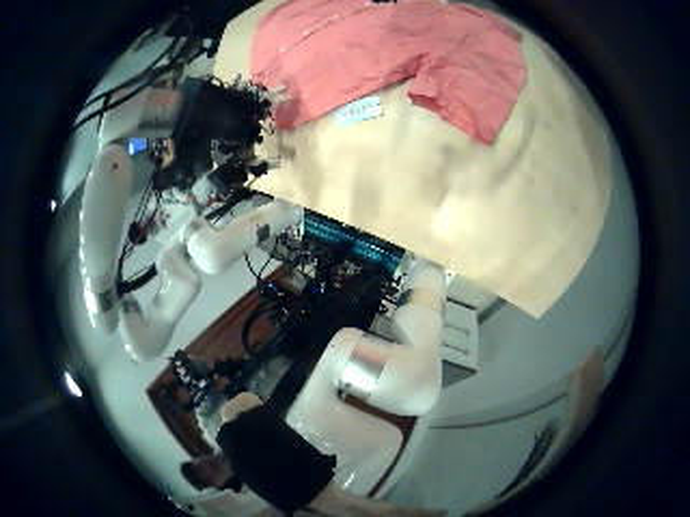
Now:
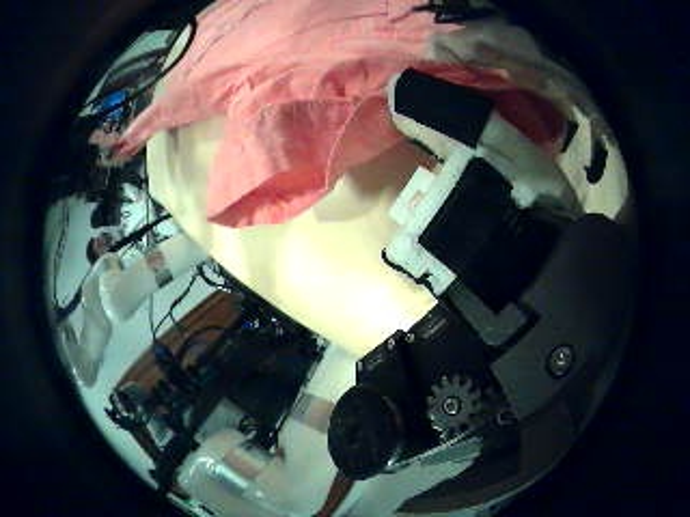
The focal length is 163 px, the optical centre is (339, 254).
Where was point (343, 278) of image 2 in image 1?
[432, 195]
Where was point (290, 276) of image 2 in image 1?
[396, 203]
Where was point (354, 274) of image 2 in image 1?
[438, 191]
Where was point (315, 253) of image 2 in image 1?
[416, 182]
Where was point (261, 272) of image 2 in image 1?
[371, 206]
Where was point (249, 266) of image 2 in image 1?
[360, 204]
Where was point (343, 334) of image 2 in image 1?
[428, 242]
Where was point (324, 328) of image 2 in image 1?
[414, 241]
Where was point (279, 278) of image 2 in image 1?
[386, 207]
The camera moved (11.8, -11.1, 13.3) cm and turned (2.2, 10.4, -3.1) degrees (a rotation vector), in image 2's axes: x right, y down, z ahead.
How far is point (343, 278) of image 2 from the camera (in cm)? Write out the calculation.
In image 1: (432, 195)
Lens distortion: too large to triangulate
Depth ≈ 15.6 cm
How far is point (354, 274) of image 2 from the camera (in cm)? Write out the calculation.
In image 1: (438, 191)
Lens distortion: too large to triangulate
Depth ≈ 14.9 cm
